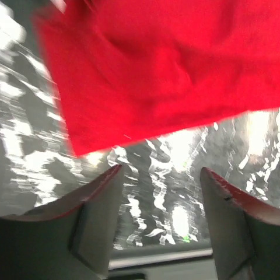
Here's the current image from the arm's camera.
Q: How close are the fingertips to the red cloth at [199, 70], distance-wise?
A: 133 millimetres
